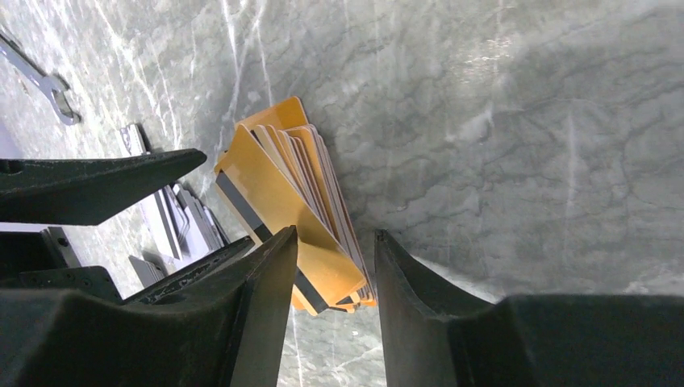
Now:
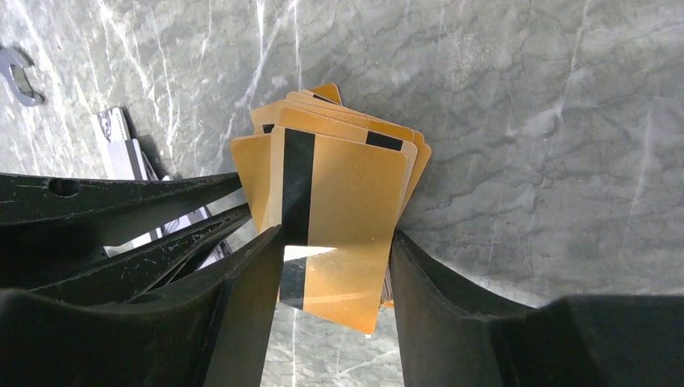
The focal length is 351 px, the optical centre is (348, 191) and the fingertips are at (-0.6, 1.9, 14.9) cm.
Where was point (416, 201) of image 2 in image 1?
[378, 204]
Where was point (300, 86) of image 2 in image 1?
[271, 100]
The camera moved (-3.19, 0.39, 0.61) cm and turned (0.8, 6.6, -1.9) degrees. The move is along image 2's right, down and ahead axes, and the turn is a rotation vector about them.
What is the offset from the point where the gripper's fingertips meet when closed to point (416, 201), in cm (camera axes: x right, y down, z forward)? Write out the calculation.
Same point in image 1: (378, 204)
Lens distortion: small
Without the rotation = (378, 204) rotated by (-0.8, -6.6, 1.9) degrees = (337, 209)
Disparity in x = 337 - 416 = -79 px
Pixels from centre = 337 - 348 = -11 px
Depth = (focal length × move right - pixels from centre × move ahead) / disparity = (351 × (-3.19) - (-11) × 0.61) / (-79) = (-1119.69 - (-6.71)) / (-79) = -1112.98 / (-79) = 14.1 cm
Right of the camera = (x - centre x) × depth / focal length = (416 - 348) × 14.1 / 351 = 2.7 cm
Down from the camera = (y - centre y) × depth / focal length = (201 - 191) × 14.1 / 351 = 0.4 cm
Offset = (right, down, depth) - fingertips = (2.7, 0.4, 14.1) - (-0.6, 1.9, 14.9) = (3.3, -1.5, -0.8) cm
Would the fingertips close on that exact spot? maybe
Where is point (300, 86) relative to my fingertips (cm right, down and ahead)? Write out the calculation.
Same point in image 1: (271, 100)
Lens distortion: small
Without the rotation = (271, 100) rotated by (-0.8, -6.6, 1.9) degrees = (231, 99)
Disparity in x = 231 - 300 = -69 px
Pixels from centre = 231 - 348 = -117 px
Depth = (focal length × move right - pixels from centre × move ahead) / disparity = (351 × (-3.19) - (-117) × 0.61) / (-69) = (-1119.69 - (-71.37)) / (-69) = -1048.32 / (-69) = 15.2 cm
Right of the camera = (x - centre x) × depth / focal length = (300 - 348) × 15.2 / 351 = -2.1 cm
Down from the camera = (y - centre y) × depth / focal length = (86 - 191) × 15.2 / 351 = -4.5 cm
Offset = (right, down, depth) - fingertips = (-2.1, -4.5, 15.2) - (-0.6, 1.9, 14.9) = (-1.5, -6.4, 0.3) cm
Would the fingertips close on that exact spot? no
